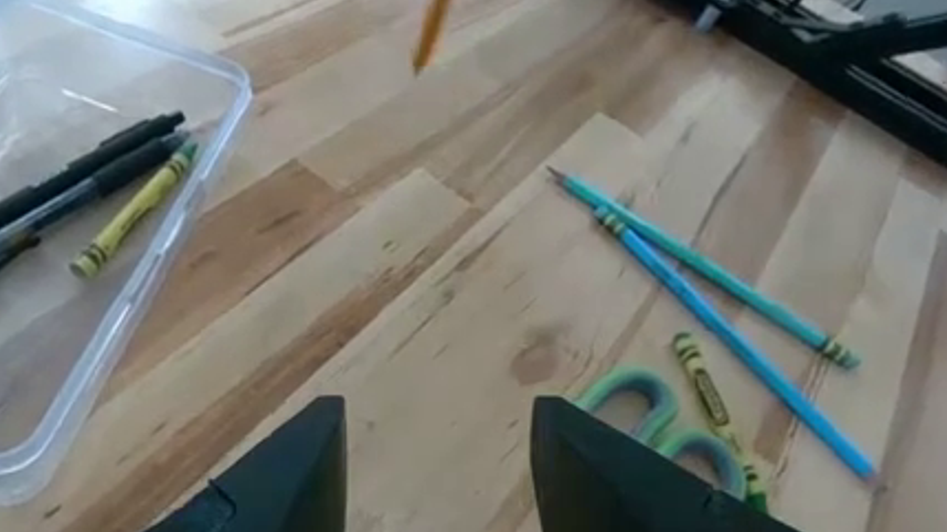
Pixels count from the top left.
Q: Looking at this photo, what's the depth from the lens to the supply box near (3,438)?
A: Around 239 mm
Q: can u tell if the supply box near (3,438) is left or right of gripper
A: Left
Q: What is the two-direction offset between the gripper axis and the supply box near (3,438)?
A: Left 138 mm, down 67 mm
